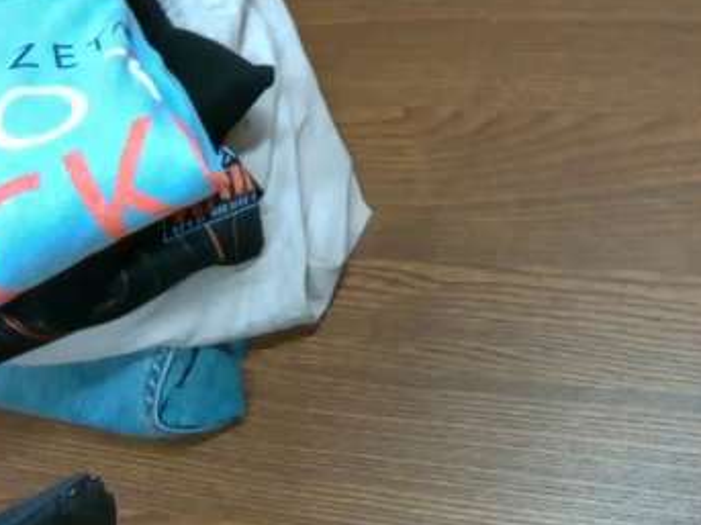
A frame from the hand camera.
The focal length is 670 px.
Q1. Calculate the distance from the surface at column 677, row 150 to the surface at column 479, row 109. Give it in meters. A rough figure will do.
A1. 0.13 m

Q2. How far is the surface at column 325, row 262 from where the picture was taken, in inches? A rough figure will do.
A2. 15 in

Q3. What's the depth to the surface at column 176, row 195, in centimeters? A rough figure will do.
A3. 27 cm

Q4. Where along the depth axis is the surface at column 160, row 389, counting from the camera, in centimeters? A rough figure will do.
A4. 36 cm

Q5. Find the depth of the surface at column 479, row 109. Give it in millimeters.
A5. 451 mm

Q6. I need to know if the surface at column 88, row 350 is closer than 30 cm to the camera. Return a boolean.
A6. False

